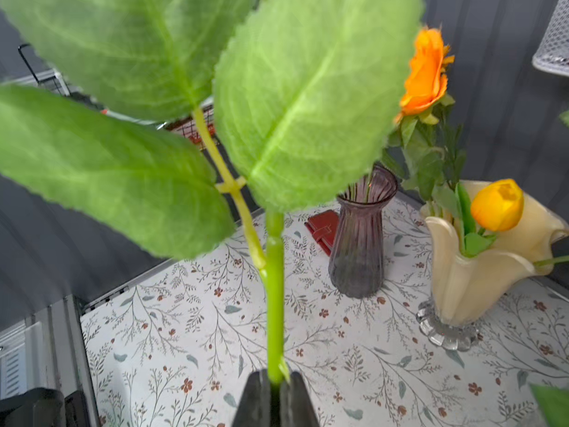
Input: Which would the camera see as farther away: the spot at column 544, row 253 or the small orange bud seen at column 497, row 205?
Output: The spot at column 544, row 253.
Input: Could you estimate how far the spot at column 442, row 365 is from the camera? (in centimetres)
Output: 47.9 centimetres.
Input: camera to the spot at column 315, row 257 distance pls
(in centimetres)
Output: 65.3 centimetres.
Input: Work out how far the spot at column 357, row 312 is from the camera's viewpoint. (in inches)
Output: 21.9 inches.
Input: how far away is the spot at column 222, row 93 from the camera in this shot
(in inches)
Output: 2.5 inches.
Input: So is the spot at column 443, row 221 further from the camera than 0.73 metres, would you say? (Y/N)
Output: N.
